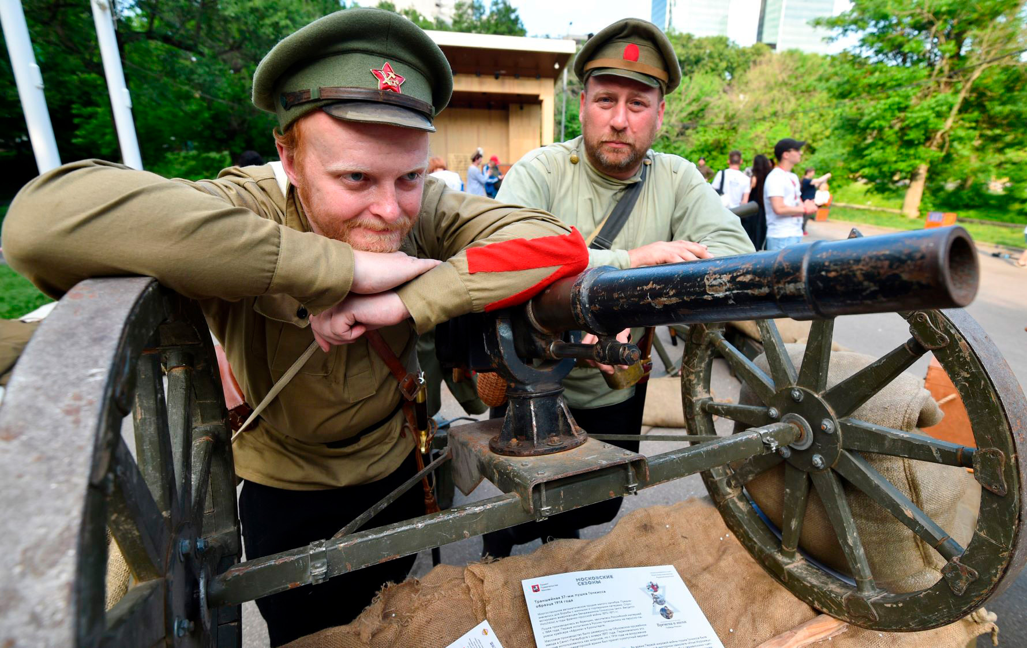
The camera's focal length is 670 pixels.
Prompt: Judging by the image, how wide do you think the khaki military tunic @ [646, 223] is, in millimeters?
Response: 557 millimeters

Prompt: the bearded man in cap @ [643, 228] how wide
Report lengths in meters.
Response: 0.534 meters

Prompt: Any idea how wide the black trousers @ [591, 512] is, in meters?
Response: 0.369 meters

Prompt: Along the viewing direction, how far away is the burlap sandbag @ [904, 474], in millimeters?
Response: 1191 millimeters

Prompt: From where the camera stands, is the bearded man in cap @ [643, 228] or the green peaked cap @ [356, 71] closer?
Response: the green peaked cap

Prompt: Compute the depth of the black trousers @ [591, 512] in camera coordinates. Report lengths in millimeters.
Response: 1554 millimeters

